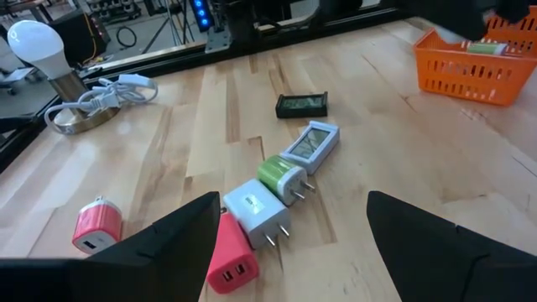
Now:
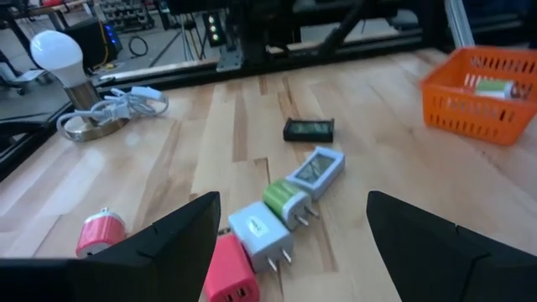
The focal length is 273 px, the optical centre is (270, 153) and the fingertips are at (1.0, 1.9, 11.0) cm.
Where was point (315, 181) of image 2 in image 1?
[309, 155]
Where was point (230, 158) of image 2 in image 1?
[223, 139]
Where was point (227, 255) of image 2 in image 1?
[224, 233]
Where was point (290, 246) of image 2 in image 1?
[288, 221]
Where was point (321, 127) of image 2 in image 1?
[314, 101]
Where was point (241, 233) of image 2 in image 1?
[237, 212]
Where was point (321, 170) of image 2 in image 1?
[316, 144]
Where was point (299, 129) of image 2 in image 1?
[291, 105]
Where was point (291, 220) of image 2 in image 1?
[287, 195]
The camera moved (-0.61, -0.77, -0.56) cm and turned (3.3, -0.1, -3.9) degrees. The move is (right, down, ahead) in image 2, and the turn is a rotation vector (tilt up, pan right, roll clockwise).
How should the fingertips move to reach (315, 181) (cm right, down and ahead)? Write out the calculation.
Same point in image 1: (309, 155)
Lens distortion: small
Without the rotation = (309, 155) rotated by (-3.3, 0.1, 3.9) degrees = (309, 173)
Disparity in y = 173 - 181 = -8 px, too small to triangulate
Estimated depth: about 26.4 cm
Right of the camera = (x - centre x) * depth / focal length = (315 - 270) * 26.4 / 273 = 4.4 cm
Down from the camera = (y - centre y) * depth / focal length = (181 - 153) * 26.4 / 273 = 2.7 cm
Offset = (right, down, depth) - fingertips = (4.4, 2.7, 26.4) - (1.0, 1.9, 11.0) = (3.4, 0.8, 15.4) cm
Would closing now pinch that exact spot? no
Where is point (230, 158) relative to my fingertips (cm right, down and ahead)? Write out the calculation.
Same point in image 1: (223, 139)
Lens distortion: small
Without the rotation = (223, 139) rotated by (-3.3, 0.1, 3.9) degrees = (224, 152)
Disparity in x = 224 - 230 = -6 px, too small to triangulate
Estimated depth: about 33.7 cm
Right of the camera = (x - centre x) * depth / focal length = (230 - 270) * 33.7 / 273 = -4.9 cm
Down from the camera = (y - centre y) * depth / focal length = (158 - 153) * 33.7 / 273 = 0.6 cm
Offset = (right, down, depth) - fingertips = (-4.9, 0.6, 33.7) - (1.0, 1.9, 11.0) = (-5.9, -1.3, 22.7) cm
Would closing now pinch that exact spot? no
